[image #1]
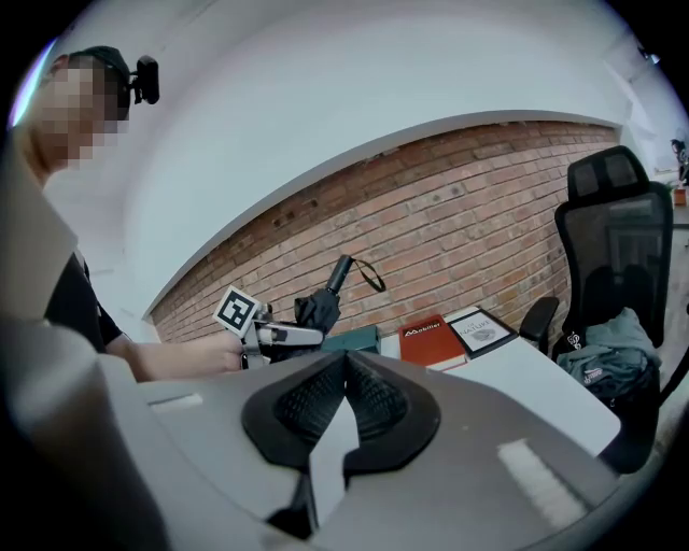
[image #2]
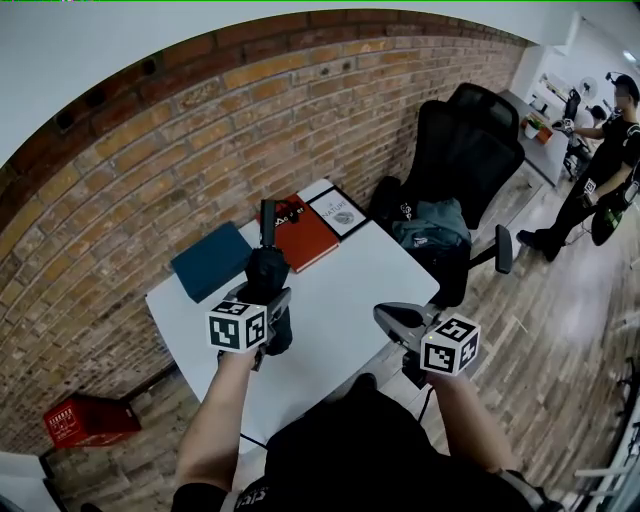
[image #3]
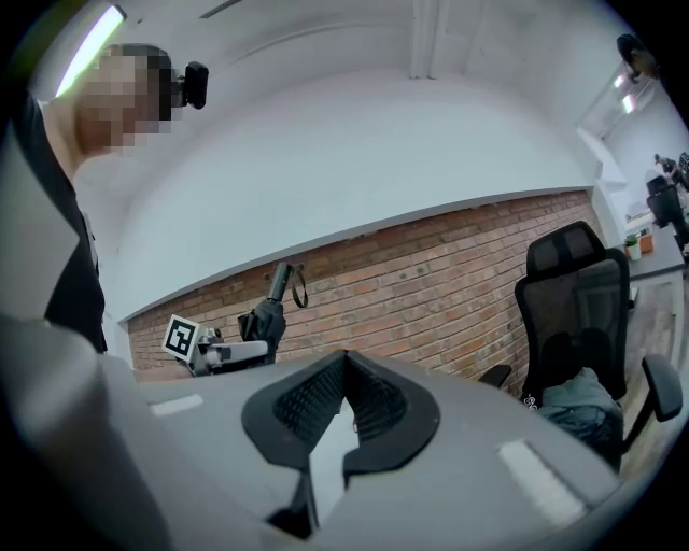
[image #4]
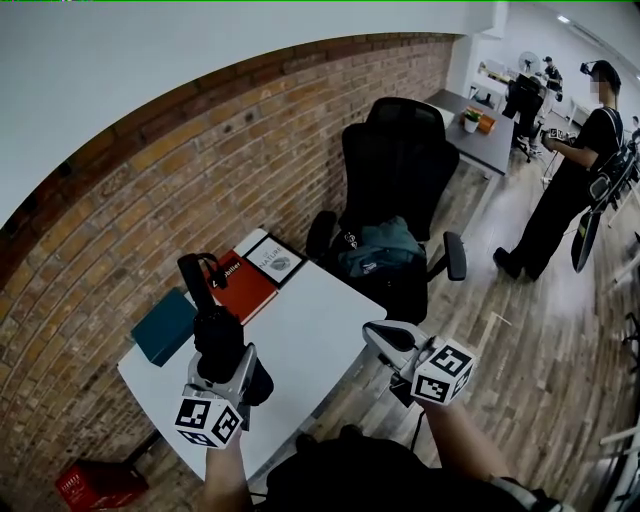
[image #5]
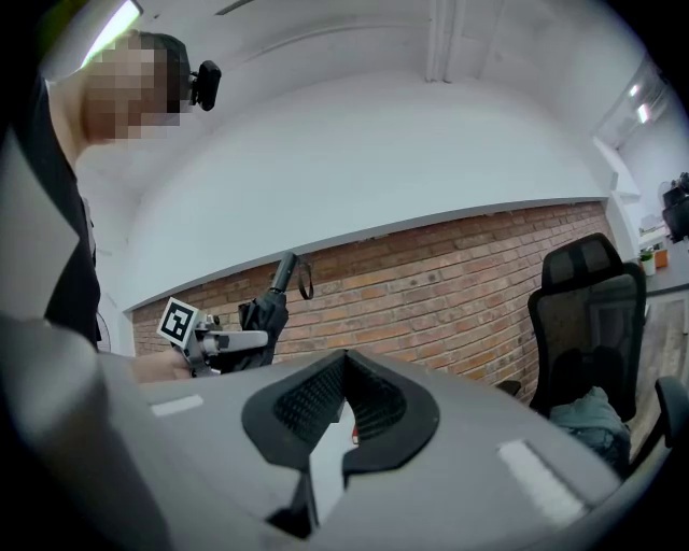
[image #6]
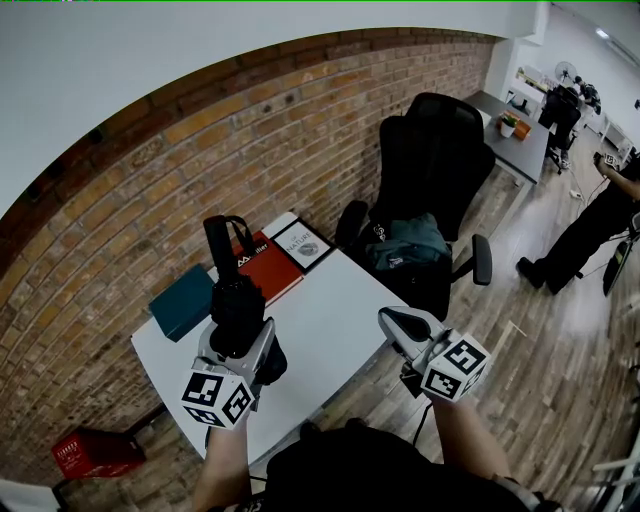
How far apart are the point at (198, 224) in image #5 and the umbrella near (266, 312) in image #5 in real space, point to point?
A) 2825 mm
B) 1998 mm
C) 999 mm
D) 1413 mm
C
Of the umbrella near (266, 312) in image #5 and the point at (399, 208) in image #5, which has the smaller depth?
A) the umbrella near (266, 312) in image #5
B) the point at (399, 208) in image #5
A
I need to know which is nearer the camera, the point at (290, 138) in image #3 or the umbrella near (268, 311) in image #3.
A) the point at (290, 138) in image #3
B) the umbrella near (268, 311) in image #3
B
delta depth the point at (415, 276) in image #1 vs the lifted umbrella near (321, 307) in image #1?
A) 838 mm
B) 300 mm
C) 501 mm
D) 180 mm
B
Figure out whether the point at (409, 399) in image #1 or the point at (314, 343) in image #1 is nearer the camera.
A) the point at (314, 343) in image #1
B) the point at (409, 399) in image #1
B
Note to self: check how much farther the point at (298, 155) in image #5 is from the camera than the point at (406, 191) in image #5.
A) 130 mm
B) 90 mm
A
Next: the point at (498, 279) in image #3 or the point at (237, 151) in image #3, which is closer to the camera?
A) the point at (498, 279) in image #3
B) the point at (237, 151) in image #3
A
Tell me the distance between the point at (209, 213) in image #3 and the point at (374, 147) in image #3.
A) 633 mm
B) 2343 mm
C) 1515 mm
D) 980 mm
D
